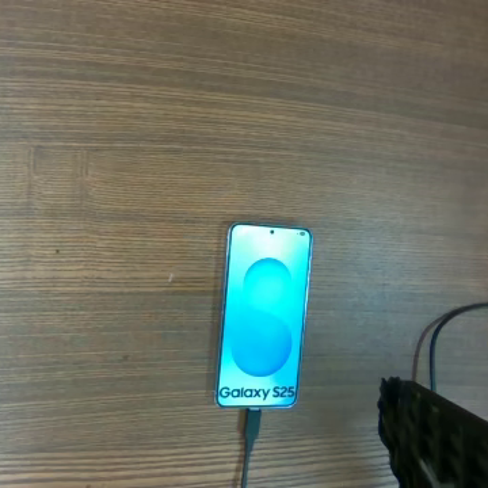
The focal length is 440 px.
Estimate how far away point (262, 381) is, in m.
0.351
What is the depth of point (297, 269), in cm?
35.2
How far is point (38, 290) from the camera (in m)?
0.316
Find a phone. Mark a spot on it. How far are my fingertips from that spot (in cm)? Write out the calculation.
Where the fingertips would meet: pixel (179, 401), depth ≈ 9.5 cm
Phone: pixel (269, 256), depth ≈ 34.7 cm
Forward = object depth − fingertip depth = 34.7 − 9.5 = 25.2 cm
Right of the fingertips ≈ 6.8 cm
Down from the fingertips ≈ -2.5 cm
Straight-line distance = √(forward² + right² + down²) = √(25.2² + 6.8² + (-2.5)²) = 26.2 cm
